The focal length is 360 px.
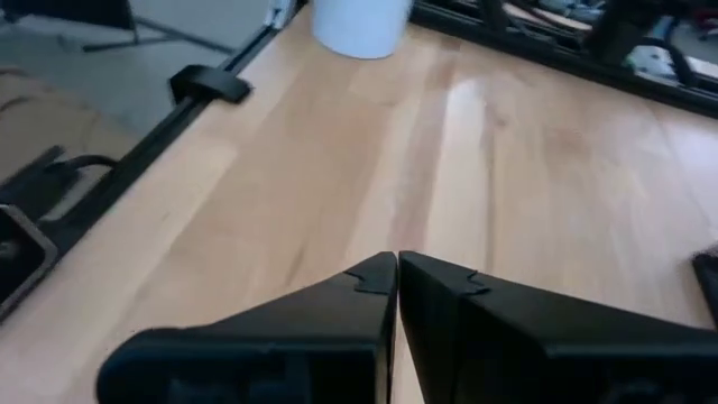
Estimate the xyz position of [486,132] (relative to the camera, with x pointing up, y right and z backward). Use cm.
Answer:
(6.3, 11.3, -32.7)

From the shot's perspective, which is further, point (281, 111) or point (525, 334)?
point (281, 111)

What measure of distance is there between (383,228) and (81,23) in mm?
2052

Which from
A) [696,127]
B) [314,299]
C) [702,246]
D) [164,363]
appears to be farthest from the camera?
[696,127]

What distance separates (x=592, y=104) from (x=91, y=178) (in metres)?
0.47

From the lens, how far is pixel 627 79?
0.42m

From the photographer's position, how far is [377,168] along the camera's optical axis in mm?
272

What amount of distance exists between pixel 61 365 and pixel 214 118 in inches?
7.01

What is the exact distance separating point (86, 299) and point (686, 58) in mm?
598

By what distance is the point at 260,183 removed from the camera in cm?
24.3

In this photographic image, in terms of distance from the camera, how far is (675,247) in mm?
281

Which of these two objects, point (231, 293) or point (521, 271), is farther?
point (521, 271)

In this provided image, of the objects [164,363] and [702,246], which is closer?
[164,363]

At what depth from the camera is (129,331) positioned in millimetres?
171

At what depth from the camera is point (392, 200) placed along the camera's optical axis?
255 millimetres

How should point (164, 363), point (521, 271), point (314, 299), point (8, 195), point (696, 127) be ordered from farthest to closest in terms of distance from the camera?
point (696, 127), point (521, 271), point (8, 195), point (314, 299), point (164, 363)

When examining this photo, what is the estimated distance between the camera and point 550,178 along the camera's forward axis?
303 millimetres

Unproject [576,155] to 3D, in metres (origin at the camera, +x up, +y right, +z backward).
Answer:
(0.044, 0.198, -0.332)

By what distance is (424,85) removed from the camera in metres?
0.36

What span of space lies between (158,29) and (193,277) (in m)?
1.98

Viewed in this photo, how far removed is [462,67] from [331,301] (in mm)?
388

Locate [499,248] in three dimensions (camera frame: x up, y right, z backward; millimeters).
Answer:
(-31, 94, -246)

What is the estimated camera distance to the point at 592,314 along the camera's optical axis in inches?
2.09
